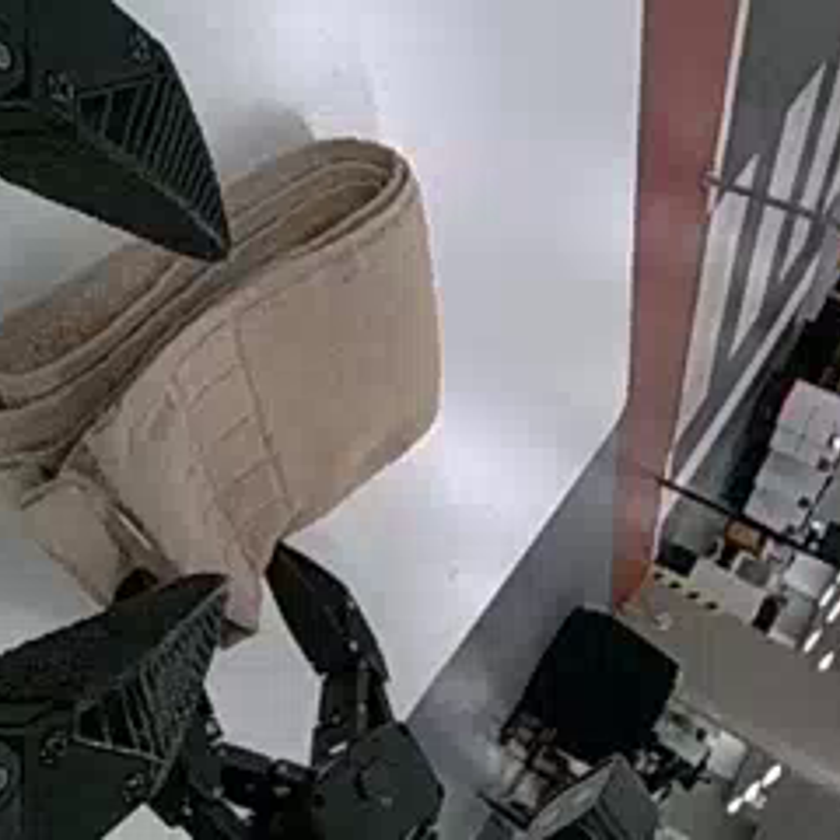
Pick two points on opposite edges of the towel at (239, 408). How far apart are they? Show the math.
True size ≈ 19.6 cm
Edges: (32, 530), (434, 294)
Size in pixels = √((434 - 32)² + (530 - 294)²) = 466 px
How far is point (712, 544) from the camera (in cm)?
694.0
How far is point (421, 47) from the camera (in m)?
0.356
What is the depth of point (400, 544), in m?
0.573
